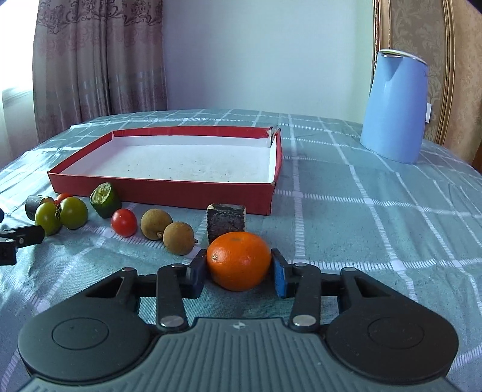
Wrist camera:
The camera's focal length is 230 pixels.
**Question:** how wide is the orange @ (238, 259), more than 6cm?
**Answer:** no

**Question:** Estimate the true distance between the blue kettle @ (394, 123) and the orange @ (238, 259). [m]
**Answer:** 0.431m

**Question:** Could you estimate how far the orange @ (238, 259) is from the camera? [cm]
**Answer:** 11.5cm

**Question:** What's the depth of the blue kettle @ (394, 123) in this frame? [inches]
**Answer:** 13.8in

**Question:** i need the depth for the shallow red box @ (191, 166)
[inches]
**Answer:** 12.3in

